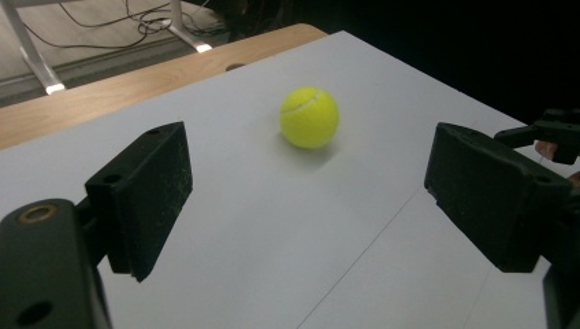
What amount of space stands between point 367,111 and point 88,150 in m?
0.338

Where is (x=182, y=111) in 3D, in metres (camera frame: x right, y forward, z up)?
(-0.127, 0.355, 0.063)

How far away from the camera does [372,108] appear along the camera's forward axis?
422mm

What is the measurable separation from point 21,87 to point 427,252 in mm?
1737

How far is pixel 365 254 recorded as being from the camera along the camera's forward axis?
259 millimetres

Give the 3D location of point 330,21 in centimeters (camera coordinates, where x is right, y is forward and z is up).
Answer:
(20.2, 142.2, 68.7)

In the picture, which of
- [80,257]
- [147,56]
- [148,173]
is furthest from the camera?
[147,56]

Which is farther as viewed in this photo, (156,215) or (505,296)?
(505,296)

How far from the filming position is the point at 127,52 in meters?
1.648

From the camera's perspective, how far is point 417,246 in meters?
0.274

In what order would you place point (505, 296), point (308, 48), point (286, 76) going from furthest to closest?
point (308, 48), point (286, 76), point (505, 296)

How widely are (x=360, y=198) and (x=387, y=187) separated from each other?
3.9 cm

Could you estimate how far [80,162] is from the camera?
281 mm

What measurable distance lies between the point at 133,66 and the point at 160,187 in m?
1.754

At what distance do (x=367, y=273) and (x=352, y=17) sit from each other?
1320mm

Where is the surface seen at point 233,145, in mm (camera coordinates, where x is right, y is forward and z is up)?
(-61, 326, 20)

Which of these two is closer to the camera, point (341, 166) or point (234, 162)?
point (234, 162)

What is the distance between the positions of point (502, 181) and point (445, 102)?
45.0 cm

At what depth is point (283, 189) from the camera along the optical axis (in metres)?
0.293

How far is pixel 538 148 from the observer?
0.315 metres

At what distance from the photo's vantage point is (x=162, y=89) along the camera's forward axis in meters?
0.414

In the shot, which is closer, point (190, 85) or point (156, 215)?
point (156, 215)

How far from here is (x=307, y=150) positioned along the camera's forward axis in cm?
33.9
